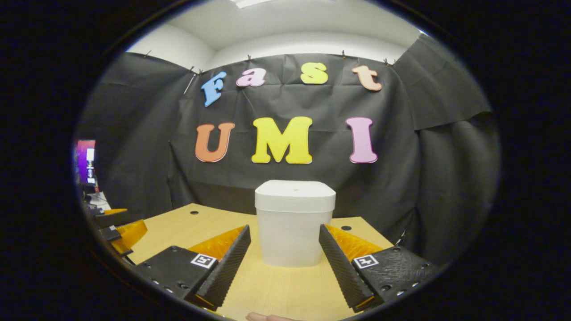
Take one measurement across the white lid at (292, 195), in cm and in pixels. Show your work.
Physical size ≈ 18.4 cm
Edge pixels: (254, 195), (335, 197)
Size in pixels = √((335 − 254)² + (197 − 195)²) = 81 px
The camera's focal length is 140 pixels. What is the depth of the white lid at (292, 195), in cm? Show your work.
Depth = focal length × physical size / size in pixels = 140 × 18.4 / 81 = 31.8 cm
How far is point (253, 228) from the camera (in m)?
0.637
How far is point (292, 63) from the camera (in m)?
0.824
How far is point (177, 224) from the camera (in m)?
0.514
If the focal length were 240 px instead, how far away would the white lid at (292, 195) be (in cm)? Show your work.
Depth = focal length × physical size / size in pixels = 240 × 18.4 / 81 = 54.5 cm
